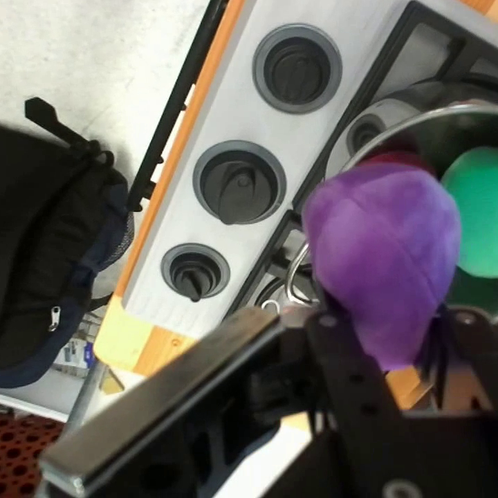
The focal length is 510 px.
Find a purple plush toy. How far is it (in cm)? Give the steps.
Position in the image: (381, 216)
Edges: (333, 296), (457, 212)
Span in pixels = √((457 - 333)² + (296 - 212)²) = 150 px
Physical span ≈ 4.1 cm
Depth = focal length · physical span / span in pixels = 510 · 4.1 / 150 = 13.9 cm
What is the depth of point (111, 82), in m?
0.875
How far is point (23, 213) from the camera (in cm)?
80.2
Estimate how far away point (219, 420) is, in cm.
10.4
